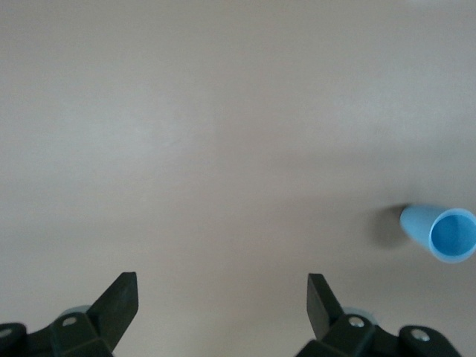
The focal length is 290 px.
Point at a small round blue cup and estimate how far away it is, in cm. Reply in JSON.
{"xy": [445, 230], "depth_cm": 49.7}
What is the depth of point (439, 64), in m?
0.501
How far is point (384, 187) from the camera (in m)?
0.528
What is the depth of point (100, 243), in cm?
54.0
